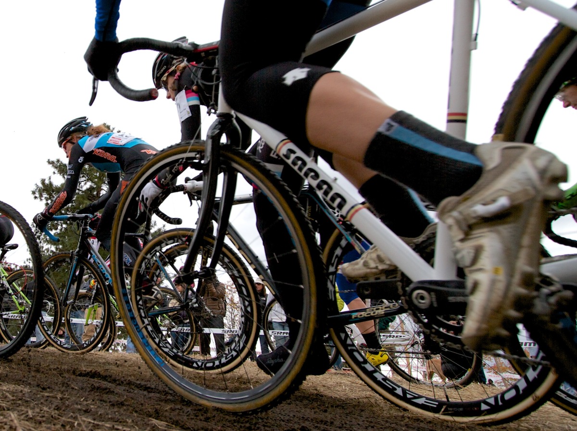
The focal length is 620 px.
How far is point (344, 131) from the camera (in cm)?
96.1
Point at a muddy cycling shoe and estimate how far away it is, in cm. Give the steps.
Pixel: (502, 236)
Endpoints: (481, 348), (517, 144)
Span in pixels = √((517 − 481)² + (348 − 144)²) = 207 px
True span ≈ 27.1 cm
Distance from the camera = focal length × true span / span in pixels = 620 × 27.1 / 207 = 81.2 cm
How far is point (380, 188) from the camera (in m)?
1.175
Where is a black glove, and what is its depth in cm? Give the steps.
Pixel: (101, 58)
Endpoints: (96, 78), (106, 42)
Span in pixels = √((106 − 96)² + (78 − 42)²) = 37 px
True span ≈ 7.6 cm
Distance from the camera = focal length × true span / span in pixels = 620 × 7.6 / 37 = 127.4 cm
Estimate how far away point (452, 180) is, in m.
0.871
